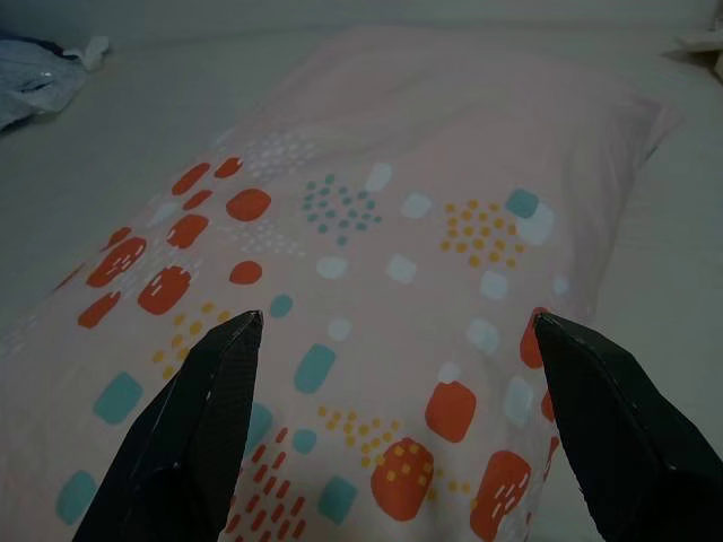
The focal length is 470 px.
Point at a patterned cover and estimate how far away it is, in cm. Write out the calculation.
Pixel: (425, 189)
Endpoints: (61, 283), (597, 286)
Size in the image = √((597 - 61)² + (286 - 283)²) = 536 px
Real size ≈ 38.7 cm
Distance from the camera = focal length · real size / size in the image = 470 · 38.7 / 536 = 33.9 cm
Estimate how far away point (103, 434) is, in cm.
25.0
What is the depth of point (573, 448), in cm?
9.2
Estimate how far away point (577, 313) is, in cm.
30.7
